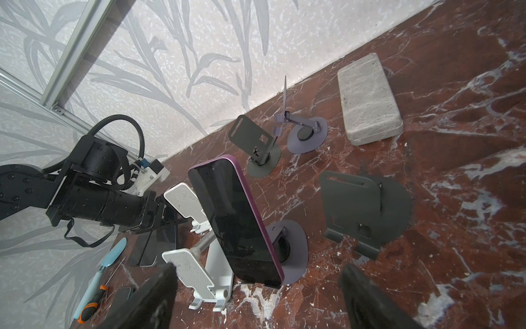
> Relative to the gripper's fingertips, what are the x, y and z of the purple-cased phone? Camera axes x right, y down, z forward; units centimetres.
(-1.3, -3.5, 7.8)
